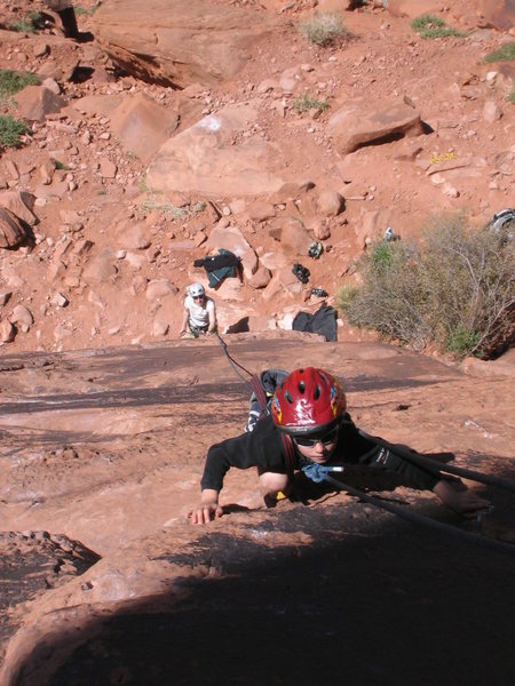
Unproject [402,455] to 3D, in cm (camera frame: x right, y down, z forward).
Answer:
(58, 45, 288)

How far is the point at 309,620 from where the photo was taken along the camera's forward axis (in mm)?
2096

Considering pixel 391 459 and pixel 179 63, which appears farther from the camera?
pixel 179 63

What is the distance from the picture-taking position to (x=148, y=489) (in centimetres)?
373

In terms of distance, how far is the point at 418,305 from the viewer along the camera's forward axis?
9.69 metres

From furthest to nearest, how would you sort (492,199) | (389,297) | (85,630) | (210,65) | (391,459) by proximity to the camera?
1. (210,65)
2. (492,199)
3. (389,297)
4. (391,459)
5. (85,630)

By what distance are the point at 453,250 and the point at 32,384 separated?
223 inches

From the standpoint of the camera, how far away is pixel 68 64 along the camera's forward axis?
18109 mm

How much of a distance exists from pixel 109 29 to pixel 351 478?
16.3m

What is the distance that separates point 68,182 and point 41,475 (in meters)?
11.8

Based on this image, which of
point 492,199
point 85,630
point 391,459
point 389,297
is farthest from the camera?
point 492,199

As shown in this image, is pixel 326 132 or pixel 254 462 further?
pixel 326 132

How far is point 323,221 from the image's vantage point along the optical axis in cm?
1323

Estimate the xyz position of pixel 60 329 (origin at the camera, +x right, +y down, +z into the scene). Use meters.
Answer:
(-3.49, -0.23, 12.73)

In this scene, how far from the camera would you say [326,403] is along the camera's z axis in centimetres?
281

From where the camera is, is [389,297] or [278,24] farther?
[278,24]

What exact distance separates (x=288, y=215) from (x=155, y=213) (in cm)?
266

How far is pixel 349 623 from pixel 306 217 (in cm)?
1182

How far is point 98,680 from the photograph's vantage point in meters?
1.87

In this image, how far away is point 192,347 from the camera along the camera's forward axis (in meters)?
7.54

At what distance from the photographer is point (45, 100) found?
16.3m

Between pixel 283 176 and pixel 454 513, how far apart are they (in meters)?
11.8

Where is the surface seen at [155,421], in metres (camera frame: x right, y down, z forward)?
(-0.72, 0.55, 5.03)
